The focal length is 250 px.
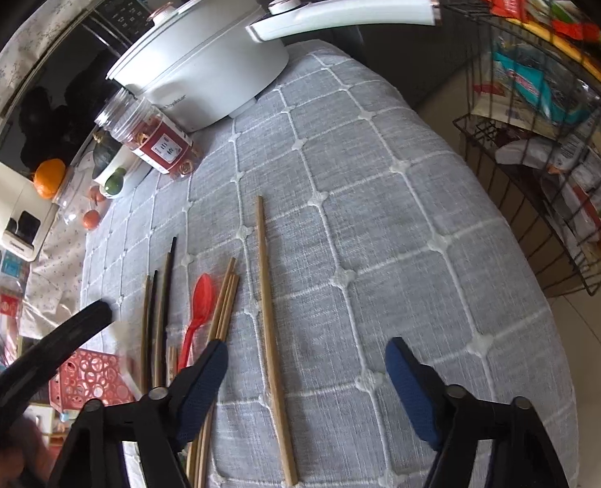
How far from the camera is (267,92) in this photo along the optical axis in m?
0.301

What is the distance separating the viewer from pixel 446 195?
15.7 centimetres

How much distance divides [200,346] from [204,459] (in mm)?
105

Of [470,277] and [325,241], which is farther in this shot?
[325,241]

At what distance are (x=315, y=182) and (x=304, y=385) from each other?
15.6cm

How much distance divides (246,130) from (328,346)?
0.835ft

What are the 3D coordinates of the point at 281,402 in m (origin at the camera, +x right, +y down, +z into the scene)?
(-0.014, 0.105, 0.145)

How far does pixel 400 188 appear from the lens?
0.572ft

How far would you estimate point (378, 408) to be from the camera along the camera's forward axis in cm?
12.3

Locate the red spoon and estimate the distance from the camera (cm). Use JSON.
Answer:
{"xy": [199, 310], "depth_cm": 20.5}

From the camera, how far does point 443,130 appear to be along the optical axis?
508 millimetres

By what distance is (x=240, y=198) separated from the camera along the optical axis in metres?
0.238

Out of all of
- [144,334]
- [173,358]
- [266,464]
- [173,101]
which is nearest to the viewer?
[266,464]

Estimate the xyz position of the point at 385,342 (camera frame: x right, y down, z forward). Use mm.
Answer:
(51, 59, 139)

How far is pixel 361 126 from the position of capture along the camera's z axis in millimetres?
211

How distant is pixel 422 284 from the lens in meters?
0.143

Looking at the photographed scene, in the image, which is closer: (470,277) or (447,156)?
(470,277)

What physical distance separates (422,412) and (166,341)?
0.763 feet
